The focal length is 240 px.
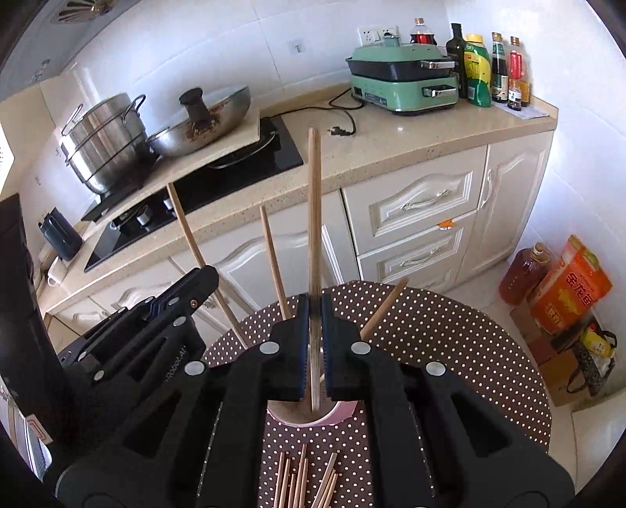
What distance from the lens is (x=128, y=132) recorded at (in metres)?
0.483

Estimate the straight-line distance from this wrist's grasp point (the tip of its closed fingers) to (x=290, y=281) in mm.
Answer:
512

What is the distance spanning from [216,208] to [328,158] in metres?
0.255

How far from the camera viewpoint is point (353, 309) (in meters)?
0.347

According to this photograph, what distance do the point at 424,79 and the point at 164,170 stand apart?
0.708 m

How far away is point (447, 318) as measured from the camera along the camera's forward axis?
0.293 metres

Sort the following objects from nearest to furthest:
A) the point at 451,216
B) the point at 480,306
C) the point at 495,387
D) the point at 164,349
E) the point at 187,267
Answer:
the point at 164,349 → the point at 495,387 → the point at 187,267 → the point at 451,216 → the point at 480,306

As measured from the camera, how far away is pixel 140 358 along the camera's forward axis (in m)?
0.071

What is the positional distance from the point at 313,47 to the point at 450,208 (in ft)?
2.442

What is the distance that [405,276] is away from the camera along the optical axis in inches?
30.21

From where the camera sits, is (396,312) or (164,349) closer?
(164,349)

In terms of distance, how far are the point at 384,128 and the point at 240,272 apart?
0.495m

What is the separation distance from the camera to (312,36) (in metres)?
0.648

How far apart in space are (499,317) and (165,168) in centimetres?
138.9

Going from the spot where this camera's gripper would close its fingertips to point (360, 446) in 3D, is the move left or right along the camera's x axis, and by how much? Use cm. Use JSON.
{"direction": "right", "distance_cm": 5.6}

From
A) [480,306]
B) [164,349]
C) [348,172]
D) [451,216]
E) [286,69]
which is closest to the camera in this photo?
[164,349]

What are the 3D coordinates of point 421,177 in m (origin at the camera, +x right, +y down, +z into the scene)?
(0.242, -0.145, 0.490)

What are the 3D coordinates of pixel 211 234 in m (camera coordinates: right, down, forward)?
(-0.207, -0.016, 0.460)

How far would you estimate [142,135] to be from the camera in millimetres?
543

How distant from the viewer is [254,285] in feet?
2.004

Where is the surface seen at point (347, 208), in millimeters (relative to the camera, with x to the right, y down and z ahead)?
(71, -72, 507)

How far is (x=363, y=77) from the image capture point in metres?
0.578

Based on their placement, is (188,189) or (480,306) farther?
(480,306)

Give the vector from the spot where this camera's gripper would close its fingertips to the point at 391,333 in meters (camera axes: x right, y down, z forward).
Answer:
(0.106, 0.089, 0.177)

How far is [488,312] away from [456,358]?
876 millimetres

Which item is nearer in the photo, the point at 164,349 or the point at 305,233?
the point at 164,349

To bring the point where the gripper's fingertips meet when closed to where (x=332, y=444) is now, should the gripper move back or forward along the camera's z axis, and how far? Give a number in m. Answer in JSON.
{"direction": "forward", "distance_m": 0.093}
